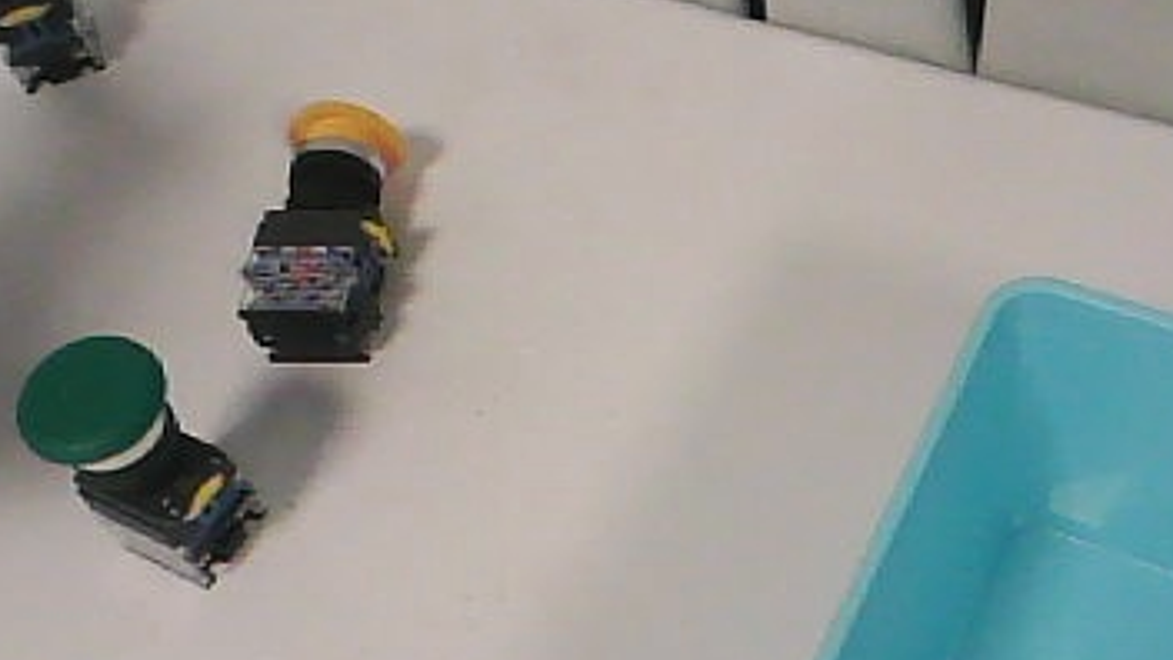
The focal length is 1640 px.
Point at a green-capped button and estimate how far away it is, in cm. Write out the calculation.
Pixel: (91, 398)
Opposite edges: (21, 435), (161, 364)
Apparent span = sqrt((161 - 21)^2 + (435 - 364)^2) = 157 px
Physical span: about 3.9 cm
Distance = focal length * physical span / apparent span = 1640 * 3.9 / 157 = 40.7 cm
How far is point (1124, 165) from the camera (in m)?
0.534
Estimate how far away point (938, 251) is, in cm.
52.4
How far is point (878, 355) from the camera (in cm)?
50.6
